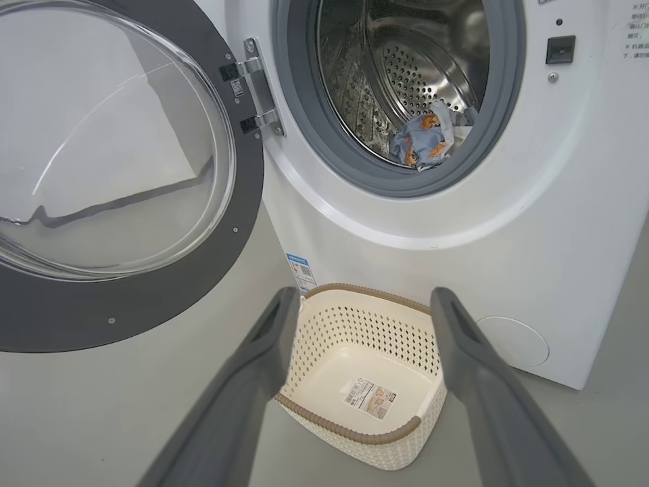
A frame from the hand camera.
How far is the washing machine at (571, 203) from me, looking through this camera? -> 306 millimeters.
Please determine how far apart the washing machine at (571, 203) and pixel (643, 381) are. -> 346 millimeters.
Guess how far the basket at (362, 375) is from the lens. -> 574 millimeters.
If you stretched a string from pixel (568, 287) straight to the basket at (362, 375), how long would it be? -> 354 millimeters.
